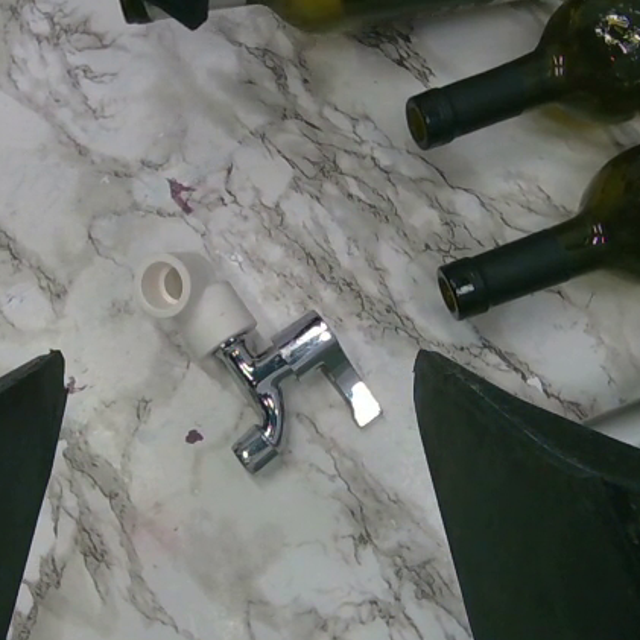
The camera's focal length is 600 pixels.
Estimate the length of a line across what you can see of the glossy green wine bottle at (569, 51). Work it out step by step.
Actual size ≈ 6.0 cm
Edge pixels: (556, 13), (593, 118)
Apparent size = √((593 − 556)² + (118 − 13)²) = 111 px
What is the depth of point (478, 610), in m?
0.106
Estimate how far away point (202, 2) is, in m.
0.320
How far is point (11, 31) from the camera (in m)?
0.422
